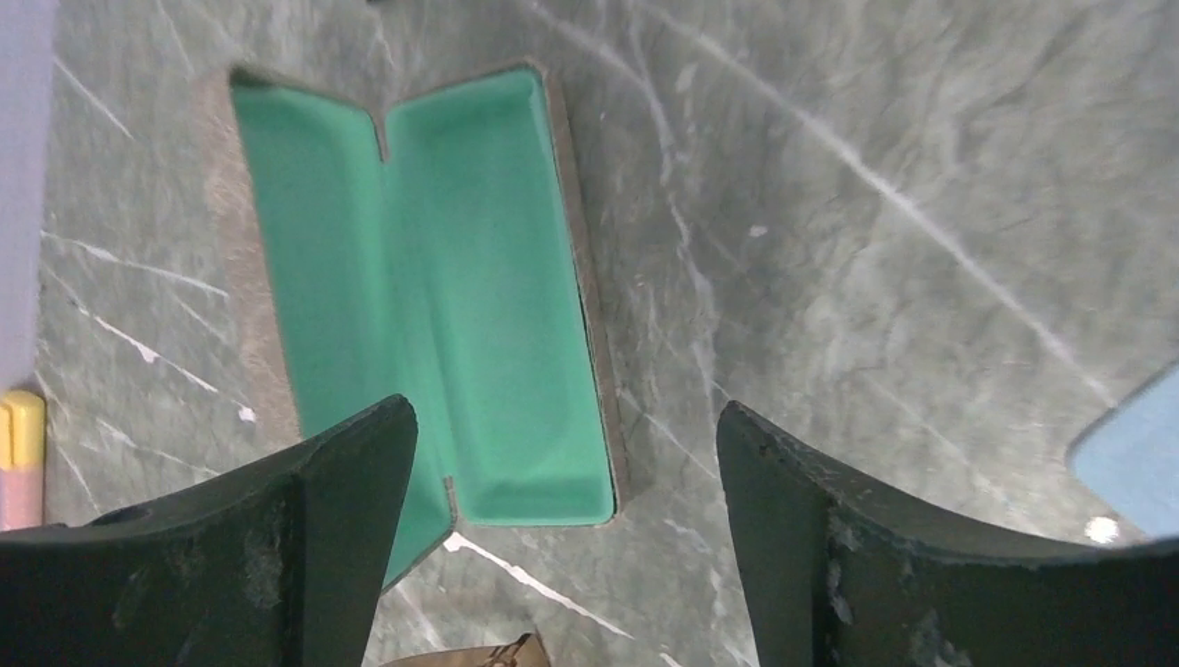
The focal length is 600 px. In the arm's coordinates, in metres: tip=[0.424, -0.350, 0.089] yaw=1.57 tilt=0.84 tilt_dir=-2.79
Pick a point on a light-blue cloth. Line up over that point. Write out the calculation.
Light-blue cloth: pixel (1124, 457)
Spot straight below the gripper: (641, 365)
Gap right in the image ≈ 0.141 m
Gap up in the image ≈ -0.017 m
Image right, in the arm's axes = (cos(yaw), sin(yaw)) = (cos(1.57), sin(1.57)) = (0.001, 1.000)
Image up, in the arm's axes = (-sin(yaw), cos(yaw)) = (-1.000, 0.001)
Move = gap right * image right + gap up * image up = 0.141 * (0.001, 1.000) + (-0.017) * (-1.000, 0.001) = (0.017, 0.141) m
Goal = tip + move = (0.424, -0.350) + (0.017, 0.141) = (0.441, -0.209) m
Length of the move = sqrt(0.017^2 + 0.141^2) = 0.142 m
Already lined up (within 0.02 m)? 0.142 >= 0.02, so no
